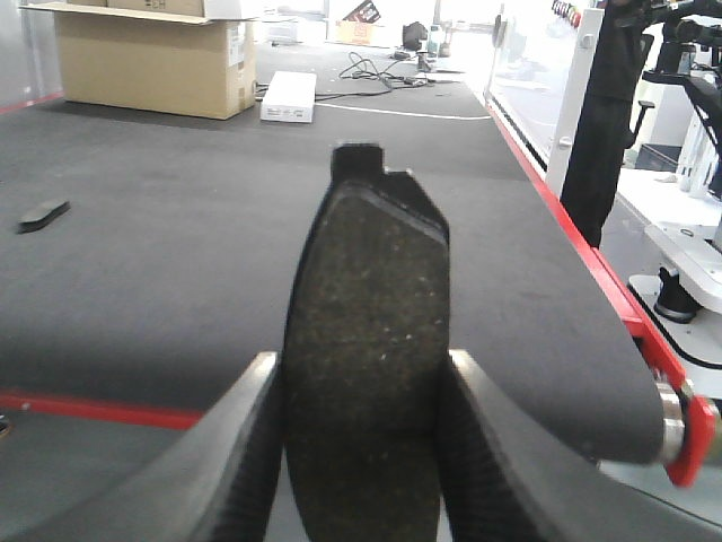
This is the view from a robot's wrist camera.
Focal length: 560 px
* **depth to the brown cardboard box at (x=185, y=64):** 142.7 cm.
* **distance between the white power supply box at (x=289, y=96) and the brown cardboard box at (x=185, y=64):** 29.8 cm.
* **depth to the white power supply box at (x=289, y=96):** 159.9 cm.
